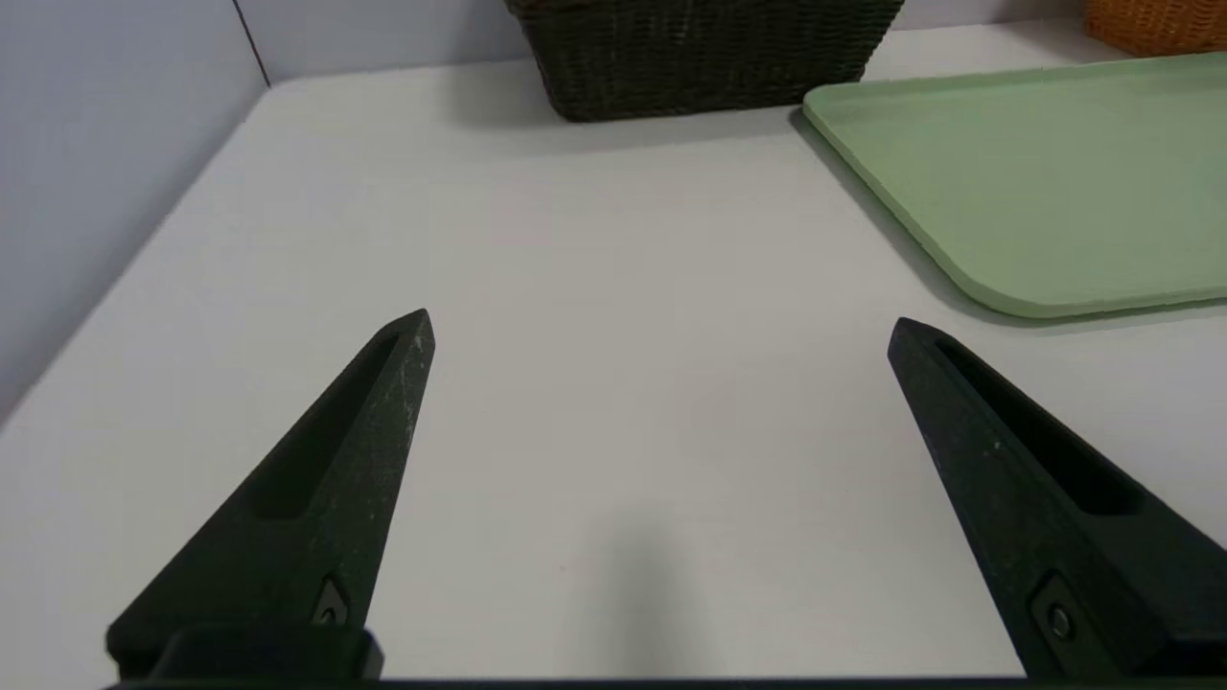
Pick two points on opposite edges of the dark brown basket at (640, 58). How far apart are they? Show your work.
Real size ≈ 24.0 cm
Opposite edges: (537, 60), (867, 60)
Apparent size = 867 - 537 = 330 px
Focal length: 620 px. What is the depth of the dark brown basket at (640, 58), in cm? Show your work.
Distance = focal length × real size / apparent size = 620 × 24.0 / 330 = 45.1 cm
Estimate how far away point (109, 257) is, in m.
0.346
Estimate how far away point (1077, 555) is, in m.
0.073
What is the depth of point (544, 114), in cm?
47.7
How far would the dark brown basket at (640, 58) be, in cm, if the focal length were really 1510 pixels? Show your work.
Distance = focal length × real size / apparent size = 1510 × 24.0 / 330 = 109.8 cm
